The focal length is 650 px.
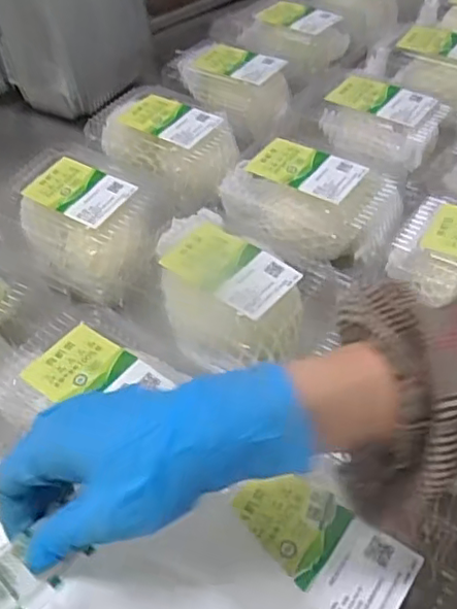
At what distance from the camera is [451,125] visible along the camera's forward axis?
27.77 inches

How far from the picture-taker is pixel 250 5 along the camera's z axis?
3.296 ft

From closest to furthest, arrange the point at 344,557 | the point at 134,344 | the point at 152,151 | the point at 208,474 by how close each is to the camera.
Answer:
the point at 208,474, the point at 344,557, the point at 134,344, the point at 152,151

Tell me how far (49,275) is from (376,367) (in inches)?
14.57

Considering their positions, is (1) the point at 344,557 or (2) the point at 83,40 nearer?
(1) the point at 344,557

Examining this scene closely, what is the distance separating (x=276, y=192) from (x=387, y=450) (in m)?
0.333

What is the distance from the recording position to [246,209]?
2.027ft

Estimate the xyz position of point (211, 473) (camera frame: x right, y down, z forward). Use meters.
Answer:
(-0.008, 0.074, 0.292)

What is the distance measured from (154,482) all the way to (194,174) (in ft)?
1.351

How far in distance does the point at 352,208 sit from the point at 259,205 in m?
0.088

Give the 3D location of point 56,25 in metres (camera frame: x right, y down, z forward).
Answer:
(-0.211, -0.342, 0.757)

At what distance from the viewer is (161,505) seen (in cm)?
29.0

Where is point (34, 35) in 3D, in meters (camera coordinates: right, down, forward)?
(-0.241, -0.334, 0.769)

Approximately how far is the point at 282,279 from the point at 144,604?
0.826ft

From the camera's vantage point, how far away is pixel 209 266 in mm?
510

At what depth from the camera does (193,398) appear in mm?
310

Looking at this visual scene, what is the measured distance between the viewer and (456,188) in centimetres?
62.1

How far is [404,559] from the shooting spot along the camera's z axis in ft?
1.175

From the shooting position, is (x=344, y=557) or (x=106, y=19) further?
(x=106, y=19)

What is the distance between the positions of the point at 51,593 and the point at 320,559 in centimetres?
14.1

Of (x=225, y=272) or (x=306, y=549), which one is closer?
(x=306, y=549)

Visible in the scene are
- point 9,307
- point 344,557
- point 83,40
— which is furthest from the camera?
point 83,40

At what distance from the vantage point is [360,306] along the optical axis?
0.318m
